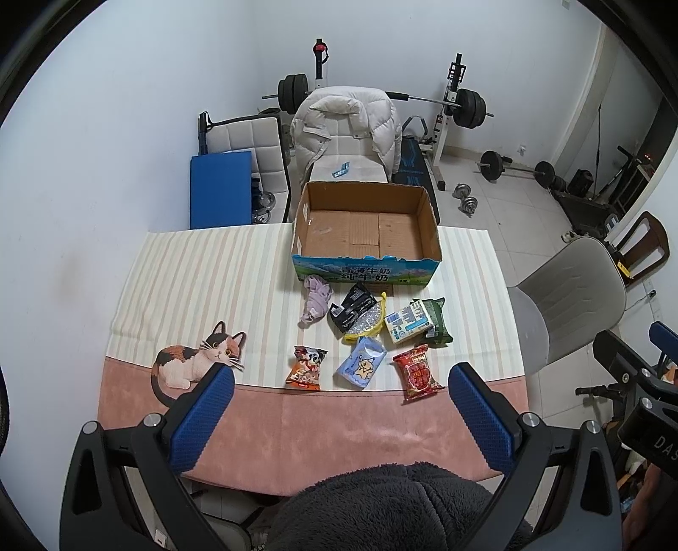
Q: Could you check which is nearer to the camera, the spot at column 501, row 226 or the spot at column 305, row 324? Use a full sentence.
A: Checking the spot at column 501, row 226 against the spot at column 305, row 324, the one with less depth is the spot at column 305, row 324.
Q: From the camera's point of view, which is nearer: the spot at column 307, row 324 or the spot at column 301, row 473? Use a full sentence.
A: Looking at the spot at column 307, row 324 and the spot at column 301, row 473, what sits nearer the lens is the spot at column 301, row 473.
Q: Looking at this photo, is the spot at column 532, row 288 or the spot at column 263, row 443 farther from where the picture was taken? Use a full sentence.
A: Looking at the spot at column 532, row 288 and the spot at column 263, row 443, the one further back is the spot at column 532, row 288.
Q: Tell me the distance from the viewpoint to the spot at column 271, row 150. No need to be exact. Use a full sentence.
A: The spot at column 271, row 150 is at a depth of 1051 mm.
